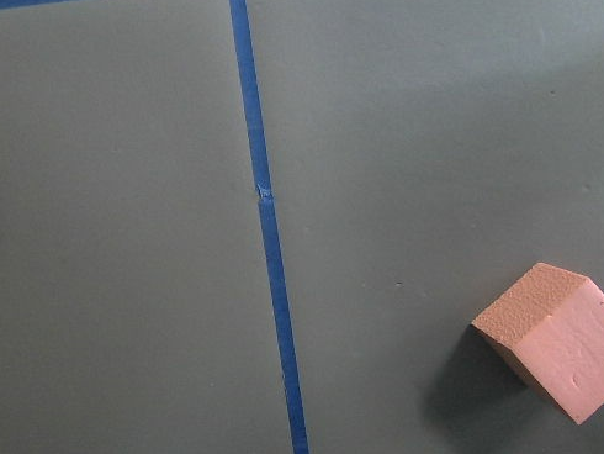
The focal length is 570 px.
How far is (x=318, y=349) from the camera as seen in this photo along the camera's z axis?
0.364 metres

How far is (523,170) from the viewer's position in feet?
1.205

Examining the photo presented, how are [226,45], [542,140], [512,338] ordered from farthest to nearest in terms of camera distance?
[542,140] → [226,45] → [512,338]

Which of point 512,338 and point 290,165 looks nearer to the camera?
point 512,338

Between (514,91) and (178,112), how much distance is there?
209 mm

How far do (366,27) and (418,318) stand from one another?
0.184 m

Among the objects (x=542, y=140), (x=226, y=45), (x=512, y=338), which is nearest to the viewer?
(x=512, y=338)

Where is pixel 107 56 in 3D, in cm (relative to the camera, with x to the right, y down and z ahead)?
(-11.5, -10.1, 33.8)

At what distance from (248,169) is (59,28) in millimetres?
137

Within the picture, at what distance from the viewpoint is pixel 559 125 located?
0.367 metres

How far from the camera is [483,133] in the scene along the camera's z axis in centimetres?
36.3

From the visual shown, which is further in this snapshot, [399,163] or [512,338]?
[399,163]

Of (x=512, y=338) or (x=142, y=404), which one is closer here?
(x=512, y=338)

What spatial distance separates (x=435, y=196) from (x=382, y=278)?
2.40 inches

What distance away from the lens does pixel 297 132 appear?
13.86 inches

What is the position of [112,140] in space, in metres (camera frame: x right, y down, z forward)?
(-0.114, -0.052, 0.342)

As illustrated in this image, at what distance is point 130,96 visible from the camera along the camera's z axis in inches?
13.42

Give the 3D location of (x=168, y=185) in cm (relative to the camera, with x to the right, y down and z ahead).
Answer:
(-8.1, -2.5, 34.7)

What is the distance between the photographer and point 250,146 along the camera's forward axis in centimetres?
35.0

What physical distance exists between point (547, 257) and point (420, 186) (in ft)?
0.313

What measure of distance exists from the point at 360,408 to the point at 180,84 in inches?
9.15

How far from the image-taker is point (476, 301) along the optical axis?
371 mm

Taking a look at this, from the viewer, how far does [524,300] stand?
347 millimetres
